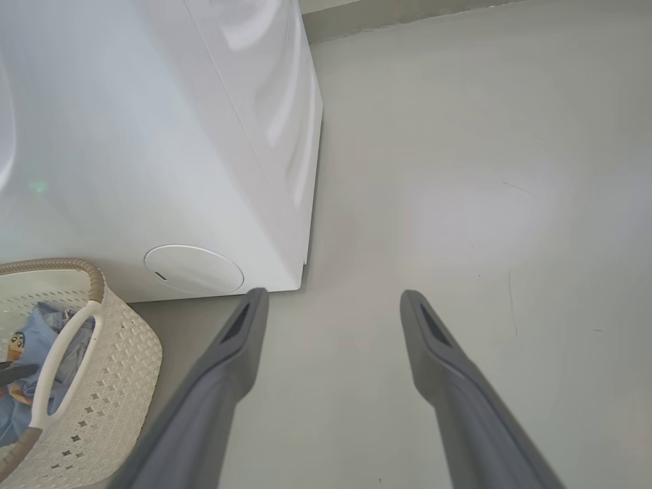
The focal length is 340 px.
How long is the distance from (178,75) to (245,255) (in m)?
0.201

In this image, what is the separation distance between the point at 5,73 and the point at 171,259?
8.65 inches

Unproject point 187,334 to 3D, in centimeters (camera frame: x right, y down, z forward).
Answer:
(-18.1, 11.7, 43.3)

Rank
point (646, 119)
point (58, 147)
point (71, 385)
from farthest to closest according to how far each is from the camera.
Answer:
point (646, 119) → point (71, 385) → point (58, 147)

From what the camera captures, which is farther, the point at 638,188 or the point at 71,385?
the point at 638,188

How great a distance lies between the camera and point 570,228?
39.3cm

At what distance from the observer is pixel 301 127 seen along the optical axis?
464 millimetres

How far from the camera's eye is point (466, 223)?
1.420 feet

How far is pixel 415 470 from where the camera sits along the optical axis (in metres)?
0.287

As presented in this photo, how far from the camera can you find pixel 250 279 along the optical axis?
418 mm

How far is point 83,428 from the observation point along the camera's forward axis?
30.3 cm

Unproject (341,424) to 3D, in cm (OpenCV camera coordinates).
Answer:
(1.5, 17.6, 32.4)

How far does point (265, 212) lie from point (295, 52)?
0.840 feet

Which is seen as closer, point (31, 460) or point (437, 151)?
point (31, 460)

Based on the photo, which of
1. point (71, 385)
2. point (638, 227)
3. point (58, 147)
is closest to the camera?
point (58, 147)

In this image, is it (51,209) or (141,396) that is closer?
(51,209)

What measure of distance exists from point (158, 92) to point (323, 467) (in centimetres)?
33.9

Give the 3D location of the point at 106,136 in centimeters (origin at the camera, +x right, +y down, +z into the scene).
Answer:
(-16.7, -8.2, 24.8)

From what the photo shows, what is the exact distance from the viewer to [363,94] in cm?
66.3

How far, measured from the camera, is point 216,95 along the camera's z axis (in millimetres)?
268

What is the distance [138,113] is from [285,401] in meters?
0.298

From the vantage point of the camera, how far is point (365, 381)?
345 mm

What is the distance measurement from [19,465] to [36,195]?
0.228 meters
